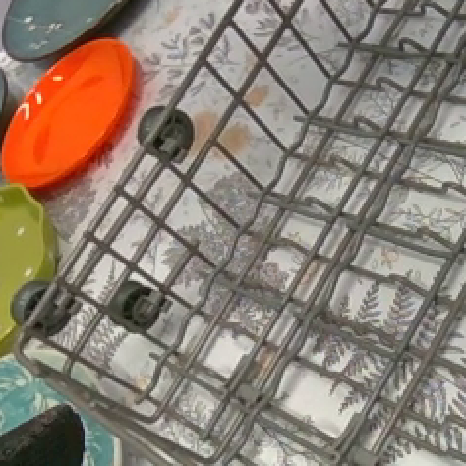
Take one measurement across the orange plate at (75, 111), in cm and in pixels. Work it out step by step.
Physical size: about 14.8 cm
Opposite edges: (7, 178), (131, 54)
Size in pixels = sqrt((131 - 7)^2 + (178 - 54)^2) = 175 px
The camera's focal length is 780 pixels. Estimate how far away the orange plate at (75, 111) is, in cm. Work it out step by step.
Distance from the camera = focal length * physical size / size in pixels = 780 * 14.8 / 175 = 66.0 cm
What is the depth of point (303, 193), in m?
0.47
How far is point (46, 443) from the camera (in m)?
0.13
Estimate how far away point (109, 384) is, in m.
0.50
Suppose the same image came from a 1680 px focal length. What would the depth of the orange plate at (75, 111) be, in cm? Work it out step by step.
Distance from the camera = focal length * physical size / size in pixels = 1680 * 14.8 / 175 = 142.1 cm
